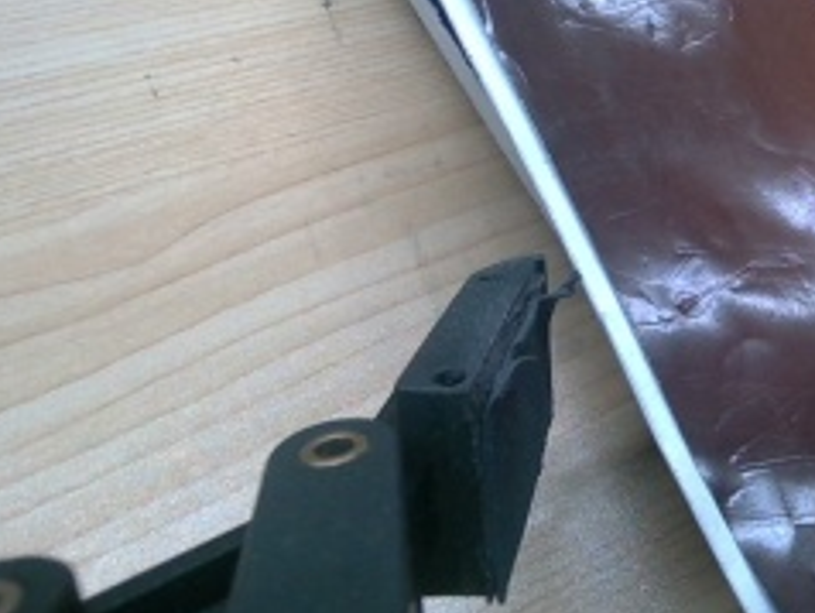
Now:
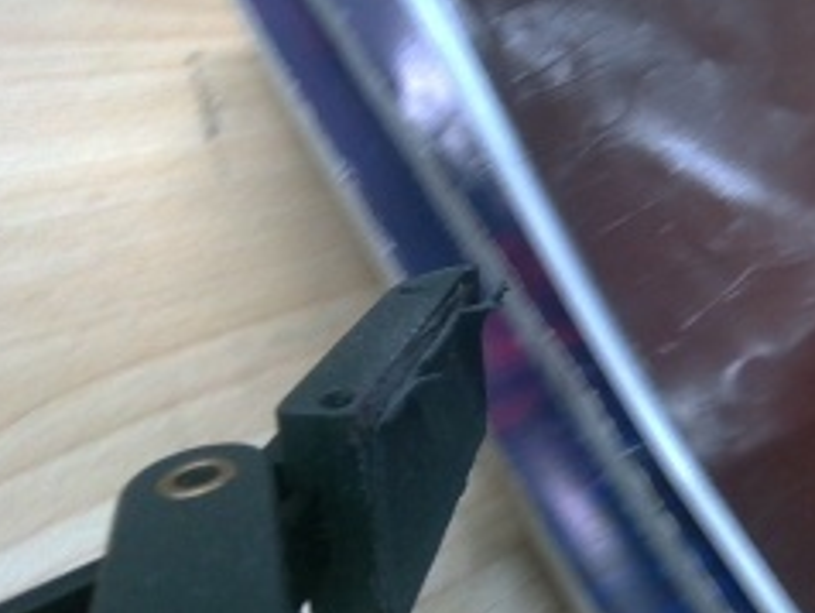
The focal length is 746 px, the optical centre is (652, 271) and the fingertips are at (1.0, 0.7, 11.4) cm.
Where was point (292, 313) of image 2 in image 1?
[400, 152]
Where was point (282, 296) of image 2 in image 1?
[391, 138]
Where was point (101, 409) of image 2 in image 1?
[253, 225]
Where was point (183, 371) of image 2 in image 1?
[315, 197]
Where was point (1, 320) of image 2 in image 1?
[171, 157]
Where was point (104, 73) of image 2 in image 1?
out of view
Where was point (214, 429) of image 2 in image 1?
[340, 249]
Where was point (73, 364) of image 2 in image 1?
[229, 190]
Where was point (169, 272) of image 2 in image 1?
[299, 119]
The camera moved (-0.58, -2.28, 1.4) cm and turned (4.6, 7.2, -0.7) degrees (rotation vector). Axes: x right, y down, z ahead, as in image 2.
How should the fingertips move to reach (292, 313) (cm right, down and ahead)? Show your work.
Same point in image 1: (400, 152)
Lens distortion: small
Without the rotation = (400, 152) rotated by (-4.6, -7.2, 0.7) degrees = (295, 204)
Disparity in y = 204 − 313 = -109 px
Pixels from centre = 204 − 271 = -67 px
Depth = (focal length × move down − pixels from centre × move ahead) / disparity = (746 × (-2.28) − (-67) × 1.4) / (-109) = (-1700.88 − (-93.8)) / (-109) = -1607.08 / (-109) = 14.7 cm
Right of the camera = (x − centre x) × depth / focal length = (292 − 652) × 14.7 / 746 = -7.1 cm
Down from the camera = (y − centre y) × depth / focal length = (313 − 271) × 14.7 / 746 = 0.8 cm
Offset = (right, down, depth) − fingertips = (-7.1, 0.8, 14.7) − (1.0, 0.7, 11.4) = (-8.1, 0.1, 3.3) cm
Is that point where the fingertips would close? no
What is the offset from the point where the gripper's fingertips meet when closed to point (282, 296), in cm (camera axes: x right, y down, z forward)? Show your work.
Same point in image 1: (391, 138)
Lens distortion: small
Without the rotation = (391, 138) rotated by (-4.6, -7.2, 0.7) degrees = (285, 190)
Disparity in y = 190 − 296 = -106 px
Pixels from centre = 190 − 271 = -81 px
Depth = (focal length × move down − pixels from centre × move ahead) / disparity = (746 × (-2.28) − (-81) × 1.4) / (-106) = (-1700.88 − (-113.4)) / (-106) = -1587.48 / (-106) = 15.0 cm
Right of the camera = (x − centre x) × depth / focal length = (282 − 652) × 15.0 / 746 = -7.4 cm
Down from the camera = (y − centre y) × depth / focal length = (296 − 271) × 15.0 / 746 = 0.5 cm
Offset = (right, down, depth) − fingertips = (-7.4, 0.5, 15.0) − (1.0, 0.7, 11.4) = (-8.4, -0.2, 3.6) cm
Is that point where the fingertips would close? no
